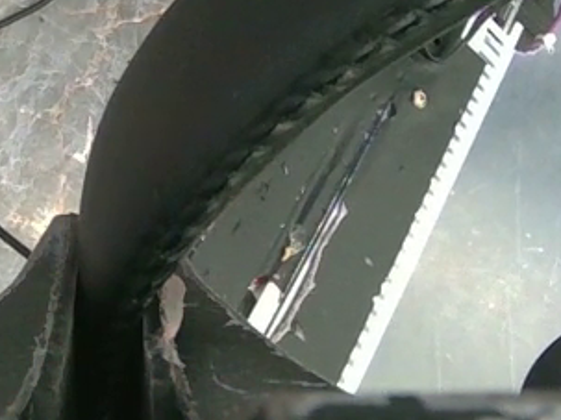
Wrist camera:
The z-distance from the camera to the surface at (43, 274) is 10.0 centimeters.
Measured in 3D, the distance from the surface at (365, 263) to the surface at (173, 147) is 40.4 centimeters.
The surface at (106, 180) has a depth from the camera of 9.6 centimeters.
